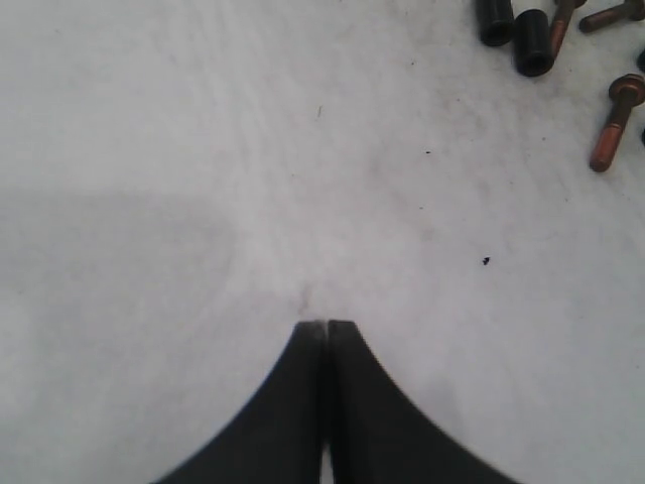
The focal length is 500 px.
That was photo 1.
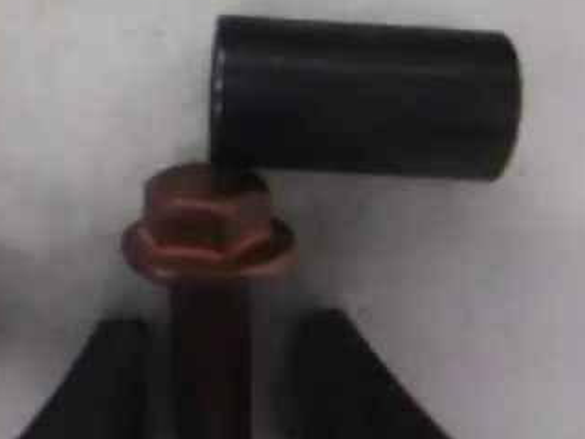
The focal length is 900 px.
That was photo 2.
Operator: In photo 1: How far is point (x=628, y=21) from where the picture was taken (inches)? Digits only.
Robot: 14.1
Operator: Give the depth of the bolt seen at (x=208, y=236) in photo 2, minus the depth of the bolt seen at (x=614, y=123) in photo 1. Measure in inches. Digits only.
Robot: -6.8
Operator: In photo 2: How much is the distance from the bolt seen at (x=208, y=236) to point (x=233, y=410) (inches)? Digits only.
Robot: 0.9
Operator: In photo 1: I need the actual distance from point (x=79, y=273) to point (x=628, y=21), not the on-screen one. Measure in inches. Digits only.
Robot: 15.4
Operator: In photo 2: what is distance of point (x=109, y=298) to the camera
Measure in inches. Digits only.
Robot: 4.4
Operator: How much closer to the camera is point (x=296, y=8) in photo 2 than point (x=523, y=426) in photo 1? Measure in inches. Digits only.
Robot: 2.9
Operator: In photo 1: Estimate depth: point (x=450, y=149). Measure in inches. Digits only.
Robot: 9.0
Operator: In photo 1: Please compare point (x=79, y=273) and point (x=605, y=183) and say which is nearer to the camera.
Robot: point (x=79, y=273)
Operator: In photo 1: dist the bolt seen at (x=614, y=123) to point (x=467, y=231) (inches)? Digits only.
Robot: 5.1
